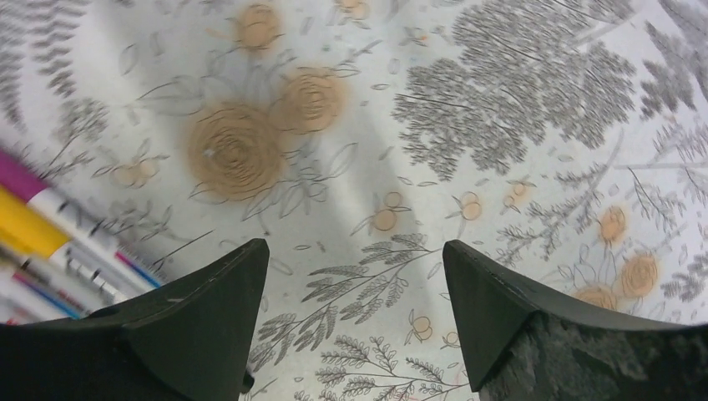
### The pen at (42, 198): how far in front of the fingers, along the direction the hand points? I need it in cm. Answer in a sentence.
The pen at (42, 198) is 1.1 cm ahead.

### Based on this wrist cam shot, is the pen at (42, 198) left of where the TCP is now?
yep

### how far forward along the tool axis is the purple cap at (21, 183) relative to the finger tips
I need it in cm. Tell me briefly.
The purple cap at (21, 183): 1.3 cm.

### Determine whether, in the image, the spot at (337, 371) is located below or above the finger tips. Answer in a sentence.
The spot at (337, 371) appears below the finger tips in the image.

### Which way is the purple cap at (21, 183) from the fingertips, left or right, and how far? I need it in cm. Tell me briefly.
Just about 13.0 cm left.

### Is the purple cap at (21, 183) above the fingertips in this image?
Yep.

